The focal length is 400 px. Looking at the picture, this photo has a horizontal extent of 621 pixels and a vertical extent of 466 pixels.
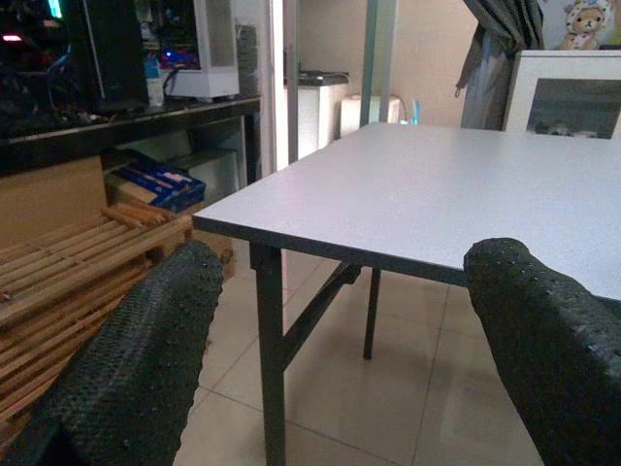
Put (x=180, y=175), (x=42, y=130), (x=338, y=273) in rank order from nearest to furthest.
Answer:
(x=338, y=273), (x=42, y=130), (x=180, y=175)

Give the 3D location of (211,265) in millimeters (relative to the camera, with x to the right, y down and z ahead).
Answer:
(-24, 8, 96)

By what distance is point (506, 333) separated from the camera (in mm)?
84

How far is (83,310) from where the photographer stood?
92.8 cm

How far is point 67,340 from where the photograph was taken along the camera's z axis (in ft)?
2.828

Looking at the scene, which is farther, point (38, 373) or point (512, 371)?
point (38, 373)

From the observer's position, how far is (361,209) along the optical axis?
457 mm

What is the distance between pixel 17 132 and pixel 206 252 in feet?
3.437

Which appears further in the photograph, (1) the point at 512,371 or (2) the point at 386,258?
(2) the point at 386,258

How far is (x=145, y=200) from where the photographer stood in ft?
3.697

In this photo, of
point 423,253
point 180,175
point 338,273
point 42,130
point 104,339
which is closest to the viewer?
point 104,339

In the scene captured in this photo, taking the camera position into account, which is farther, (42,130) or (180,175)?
(180,175)

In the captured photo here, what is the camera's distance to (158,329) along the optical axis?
6.9cm

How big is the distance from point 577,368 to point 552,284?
0.70 inches

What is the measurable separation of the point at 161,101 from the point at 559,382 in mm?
1418

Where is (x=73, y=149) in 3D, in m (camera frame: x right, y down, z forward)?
(-0.584, -0.201, 0.968)

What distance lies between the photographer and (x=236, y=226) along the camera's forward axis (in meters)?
0.414

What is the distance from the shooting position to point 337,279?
2.305 ft

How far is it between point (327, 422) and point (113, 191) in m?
0.884

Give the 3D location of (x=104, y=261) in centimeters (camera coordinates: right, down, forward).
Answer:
(-42.7, 6.1, 81.3)

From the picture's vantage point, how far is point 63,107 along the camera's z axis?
1.026 meters

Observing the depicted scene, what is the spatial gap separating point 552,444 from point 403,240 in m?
0.314
